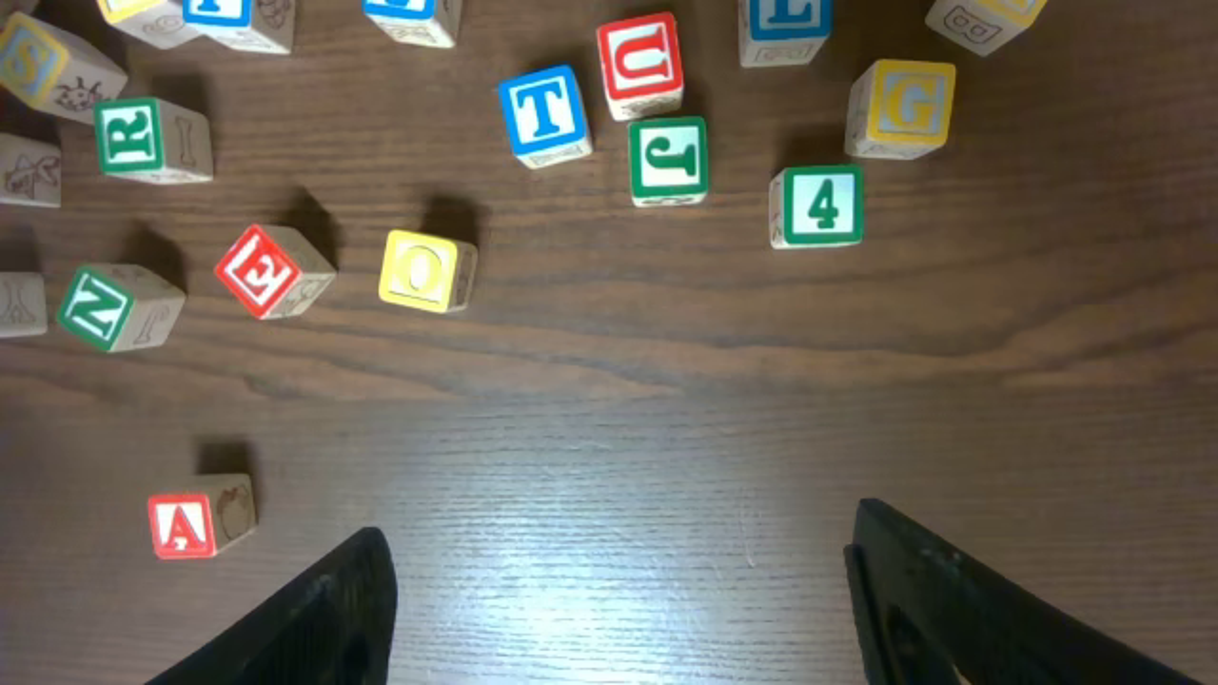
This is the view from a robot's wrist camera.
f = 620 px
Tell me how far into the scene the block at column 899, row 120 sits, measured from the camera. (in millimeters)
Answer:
The block at column 899, row 120 sits about 232 mm away.
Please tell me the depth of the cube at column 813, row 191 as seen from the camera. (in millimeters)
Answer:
The cube at column 813, row 191 sits about 238 mm away.
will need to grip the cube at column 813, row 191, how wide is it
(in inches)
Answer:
It measures about 1.4 in.
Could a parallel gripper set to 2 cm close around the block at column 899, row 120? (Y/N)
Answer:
N
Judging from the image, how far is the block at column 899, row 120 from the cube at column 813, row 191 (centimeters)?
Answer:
They're about 4.0 cm apart.
